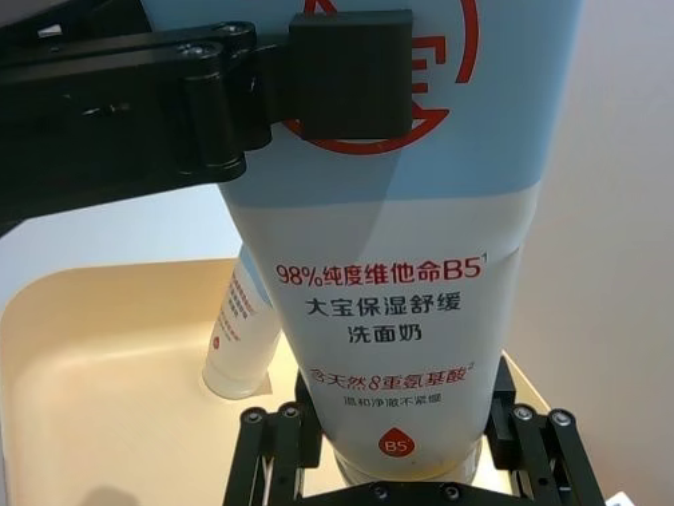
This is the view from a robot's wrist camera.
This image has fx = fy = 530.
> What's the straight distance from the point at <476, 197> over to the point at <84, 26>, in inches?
approximately 2.8 inches
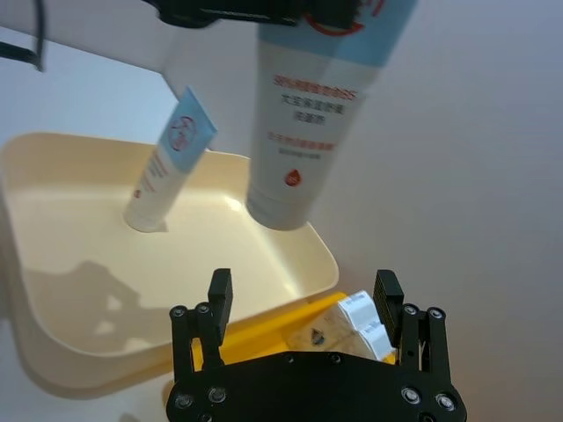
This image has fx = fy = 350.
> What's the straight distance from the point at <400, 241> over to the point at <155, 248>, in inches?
approximately 11.6 inches
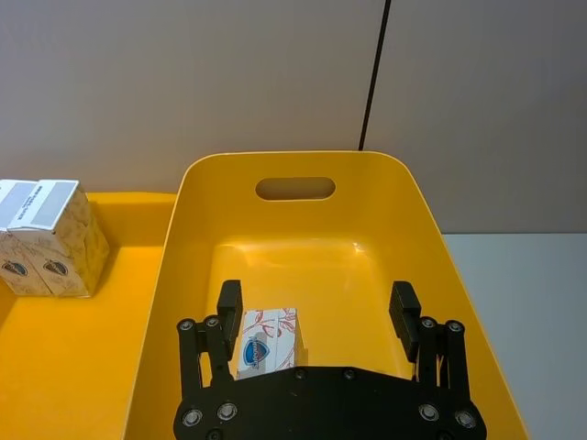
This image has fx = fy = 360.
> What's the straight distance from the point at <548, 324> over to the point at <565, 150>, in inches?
approximately 6.7 inches
